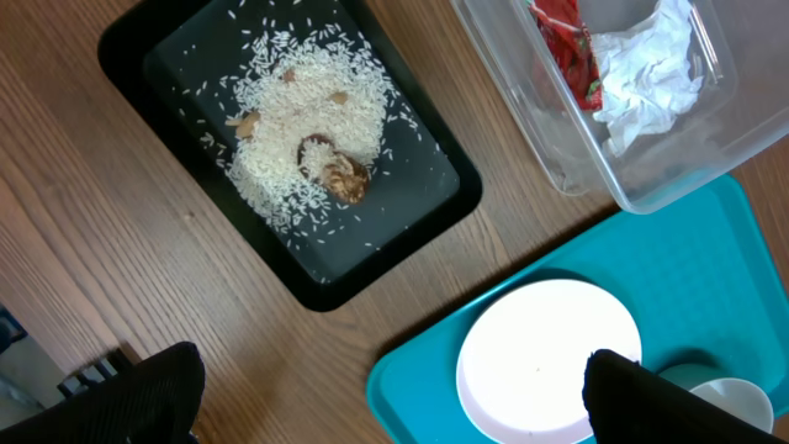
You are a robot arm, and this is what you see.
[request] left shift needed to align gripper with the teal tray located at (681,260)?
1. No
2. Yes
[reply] 1. No
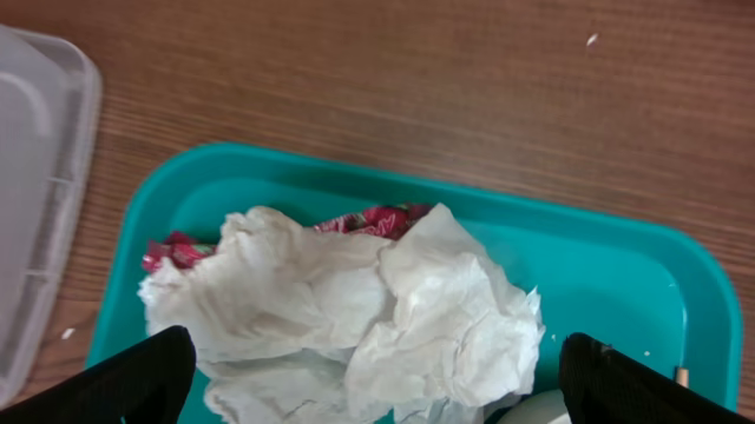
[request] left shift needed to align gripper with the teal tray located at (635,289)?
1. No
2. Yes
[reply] 1. No
